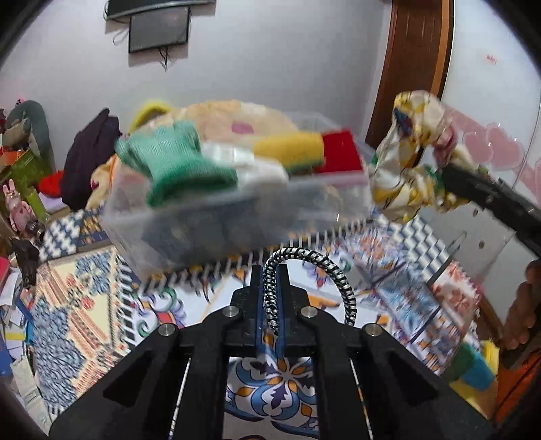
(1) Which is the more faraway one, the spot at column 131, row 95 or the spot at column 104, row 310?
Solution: The spot at column 131, row 95
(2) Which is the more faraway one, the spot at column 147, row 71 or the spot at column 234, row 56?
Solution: The spot at column 234, row 56
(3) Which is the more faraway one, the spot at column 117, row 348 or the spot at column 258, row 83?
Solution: The spot at column 258, row 83
